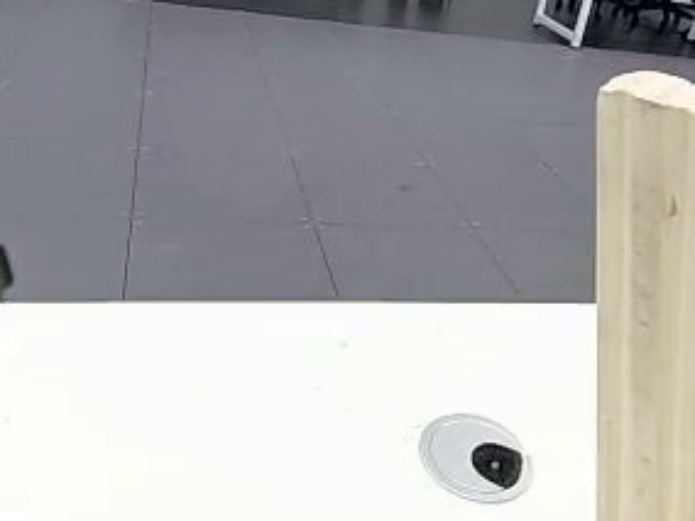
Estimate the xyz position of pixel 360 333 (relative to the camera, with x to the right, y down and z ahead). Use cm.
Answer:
(0.9, 4.7, 47.7)

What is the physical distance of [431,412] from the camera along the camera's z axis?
420 millimetres

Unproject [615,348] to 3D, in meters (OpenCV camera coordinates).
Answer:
(0.074, 0.024, 0.200)

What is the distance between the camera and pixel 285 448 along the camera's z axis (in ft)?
1.256

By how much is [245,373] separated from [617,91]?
30.4 centimetres

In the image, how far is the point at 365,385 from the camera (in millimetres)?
434

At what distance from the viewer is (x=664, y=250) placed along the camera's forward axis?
174 mm

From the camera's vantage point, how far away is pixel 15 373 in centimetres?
40.6

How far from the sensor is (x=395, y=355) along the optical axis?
46.1cm

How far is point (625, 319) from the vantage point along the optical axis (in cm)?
19.4

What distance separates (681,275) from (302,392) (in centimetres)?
27.8

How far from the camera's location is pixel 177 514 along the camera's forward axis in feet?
1.113

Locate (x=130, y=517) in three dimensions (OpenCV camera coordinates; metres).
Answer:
(-0.093, 0.112, 0.335)

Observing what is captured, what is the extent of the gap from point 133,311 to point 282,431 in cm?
13.4

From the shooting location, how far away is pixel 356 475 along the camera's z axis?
0.372 m
